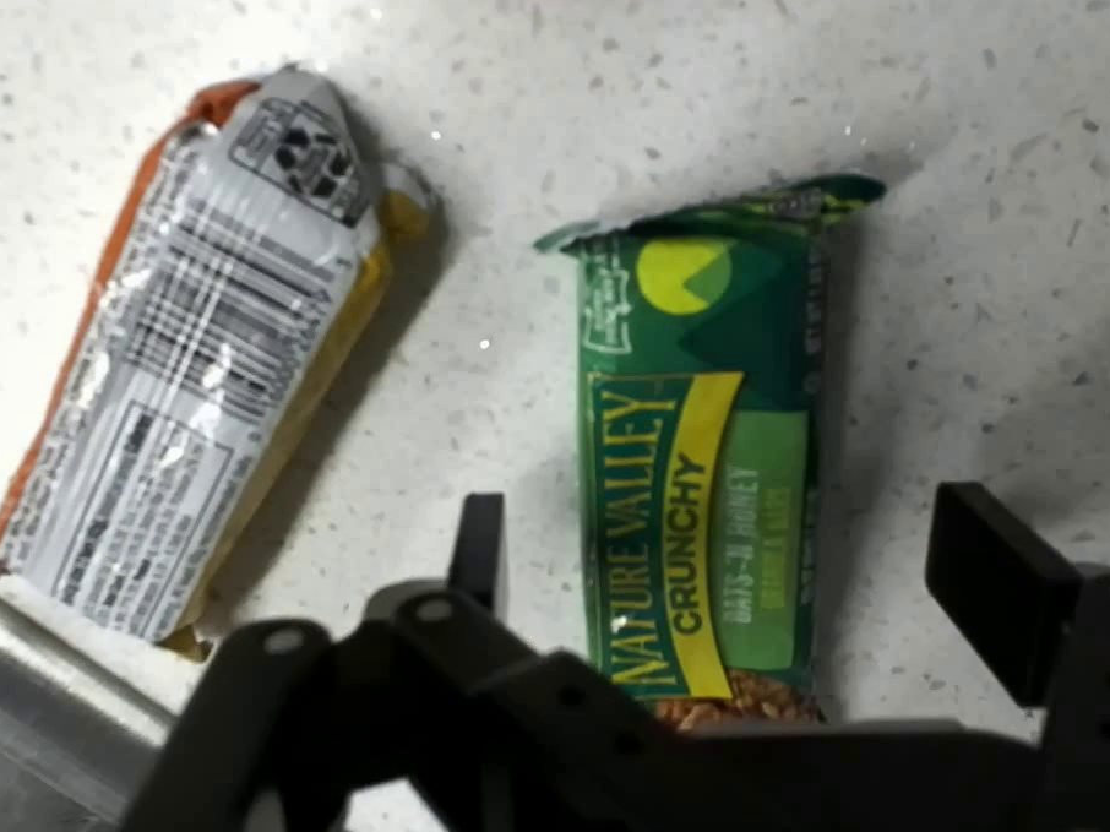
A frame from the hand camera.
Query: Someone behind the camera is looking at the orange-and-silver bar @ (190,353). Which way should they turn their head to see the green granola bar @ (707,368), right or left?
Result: right
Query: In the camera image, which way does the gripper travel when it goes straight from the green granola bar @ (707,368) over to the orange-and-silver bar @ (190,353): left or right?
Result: left
